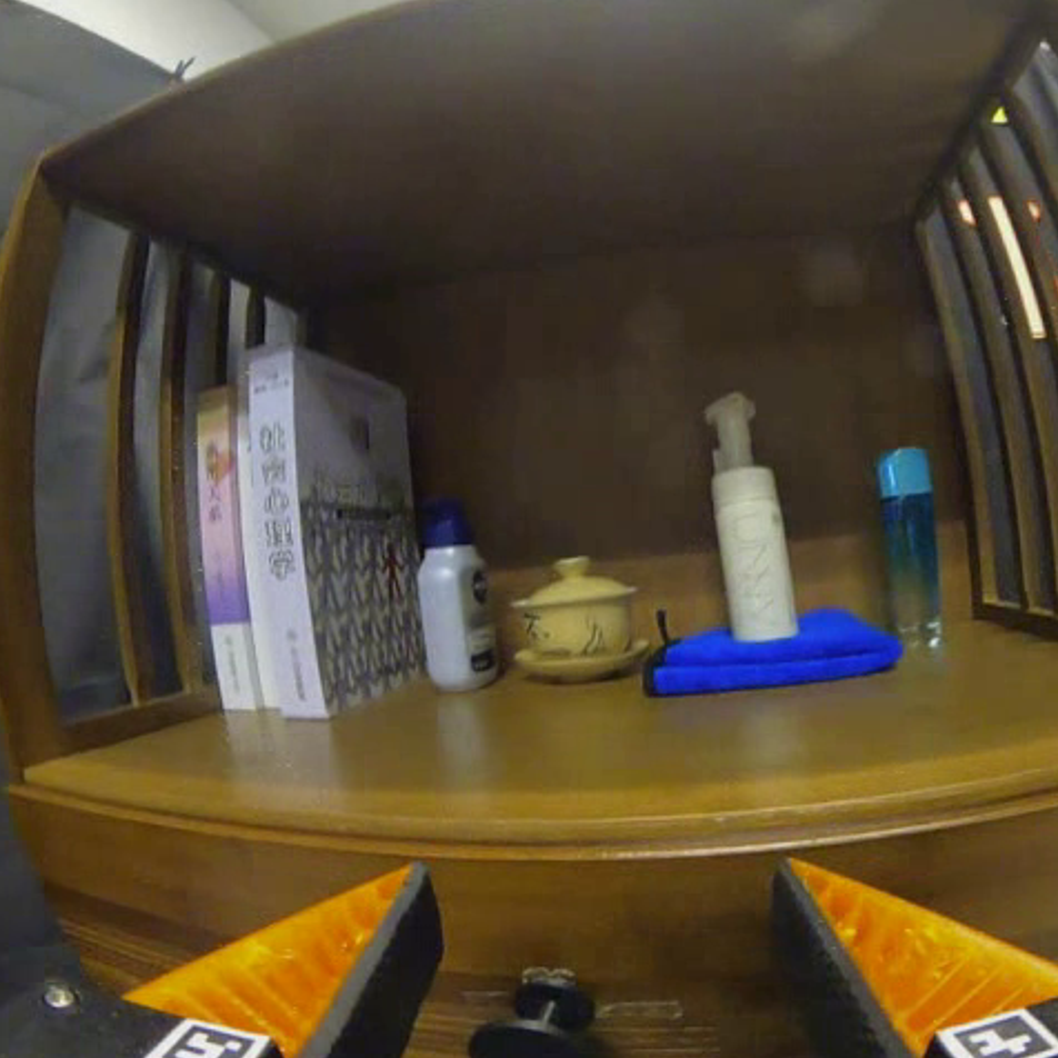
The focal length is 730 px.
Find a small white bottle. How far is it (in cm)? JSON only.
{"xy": [454, 579], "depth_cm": 45.3}
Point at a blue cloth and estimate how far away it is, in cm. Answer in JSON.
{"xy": [839, 645], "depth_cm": 38.1}
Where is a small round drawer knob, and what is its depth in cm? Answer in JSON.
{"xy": [534, 1052], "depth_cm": 16.6}
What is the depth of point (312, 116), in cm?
29.6
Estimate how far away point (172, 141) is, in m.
0.28
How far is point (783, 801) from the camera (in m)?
0.21
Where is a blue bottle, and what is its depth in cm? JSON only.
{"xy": [899, 474], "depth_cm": 44.0}
